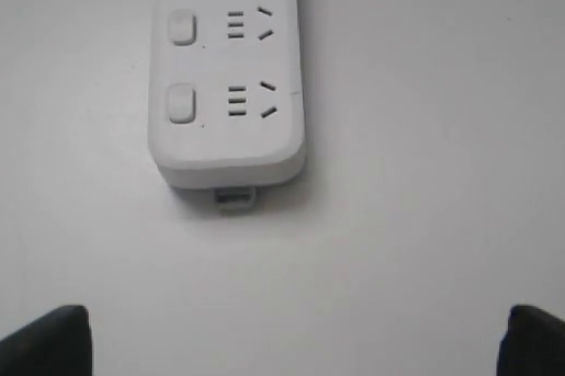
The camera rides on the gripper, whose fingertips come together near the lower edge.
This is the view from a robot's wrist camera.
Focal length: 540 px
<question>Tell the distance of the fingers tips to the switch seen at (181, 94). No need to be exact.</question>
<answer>16 cm.</answer>
